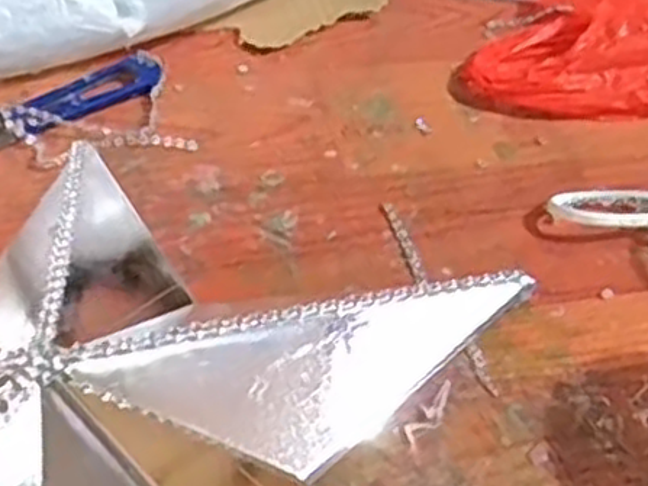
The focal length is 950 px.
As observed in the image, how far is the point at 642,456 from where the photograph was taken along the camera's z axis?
0.32m

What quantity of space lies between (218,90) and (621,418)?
25.6cm

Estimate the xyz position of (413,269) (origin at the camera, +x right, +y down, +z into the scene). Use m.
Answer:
(0.037, 0.011, 0.388)

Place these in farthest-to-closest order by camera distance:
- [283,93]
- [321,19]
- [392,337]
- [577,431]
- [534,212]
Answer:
[321,19]
[283,93]
[534,212]
[577,431]
[392,337]

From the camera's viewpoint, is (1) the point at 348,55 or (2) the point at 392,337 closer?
(2) the point at 392,337

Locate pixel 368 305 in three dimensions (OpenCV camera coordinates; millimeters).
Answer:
(12, 17, 256)

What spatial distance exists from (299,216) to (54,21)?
156 mm

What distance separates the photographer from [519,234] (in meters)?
0.41

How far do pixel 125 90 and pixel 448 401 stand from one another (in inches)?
9.12

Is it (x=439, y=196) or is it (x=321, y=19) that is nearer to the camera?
(x=439, y=196)

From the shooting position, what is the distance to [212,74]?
0.49m

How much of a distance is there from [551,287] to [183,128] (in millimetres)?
188

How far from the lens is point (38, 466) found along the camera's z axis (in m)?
0.21

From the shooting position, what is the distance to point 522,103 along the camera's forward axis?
468mm

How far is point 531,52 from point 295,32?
0.13 meters

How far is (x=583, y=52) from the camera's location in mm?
489

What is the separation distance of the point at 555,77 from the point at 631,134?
4.7 cm

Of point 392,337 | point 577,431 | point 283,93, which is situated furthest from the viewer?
point 283,93

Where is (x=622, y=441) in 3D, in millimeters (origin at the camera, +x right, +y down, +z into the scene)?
(105, 70, 326)

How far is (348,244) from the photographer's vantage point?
399 mm

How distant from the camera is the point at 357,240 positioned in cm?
40.0

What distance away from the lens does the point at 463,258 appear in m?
0.39

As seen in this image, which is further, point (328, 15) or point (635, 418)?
point (328, 15)
